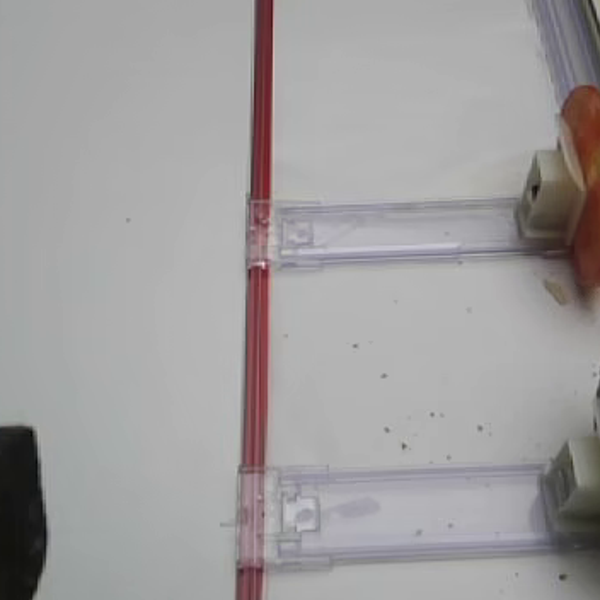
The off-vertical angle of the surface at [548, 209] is 2 deg.
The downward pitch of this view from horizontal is 57 deg.
